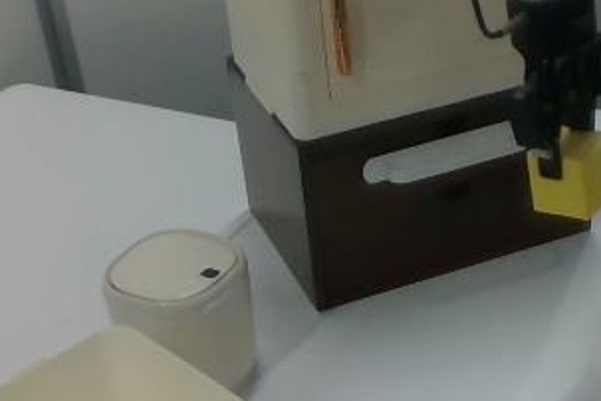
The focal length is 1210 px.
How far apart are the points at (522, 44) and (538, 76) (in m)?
0.03
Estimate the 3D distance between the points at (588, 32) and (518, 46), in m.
0.06
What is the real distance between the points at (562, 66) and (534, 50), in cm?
4.0
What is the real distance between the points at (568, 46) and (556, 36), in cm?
1.4
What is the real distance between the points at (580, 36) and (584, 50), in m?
0.06
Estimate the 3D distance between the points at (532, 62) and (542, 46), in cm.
1.9
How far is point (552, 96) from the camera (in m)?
1.06
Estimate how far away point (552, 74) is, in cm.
104.9
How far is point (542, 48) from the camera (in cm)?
102.8
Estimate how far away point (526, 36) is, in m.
1.03
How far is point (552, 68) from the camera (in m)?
1.05
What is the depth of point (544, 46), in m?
1.03
